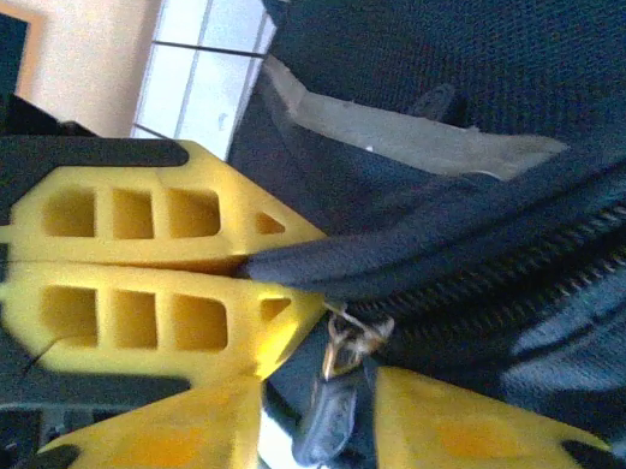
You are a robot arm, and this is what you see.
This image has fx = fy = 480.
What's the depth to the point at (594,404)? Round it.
About 8 centimetres from the camera.
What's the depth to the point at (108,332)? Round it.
About 9 centimetres from the camera.
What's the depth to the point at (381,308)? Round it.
About 9 centimetres from the camera.
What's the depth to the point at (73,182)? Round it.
About 9 centimetres from the camera.
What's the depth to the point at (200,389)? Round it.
About 8 centimetres from the camera.
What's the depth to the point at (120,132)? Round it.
About 59 centimetres from the camera.
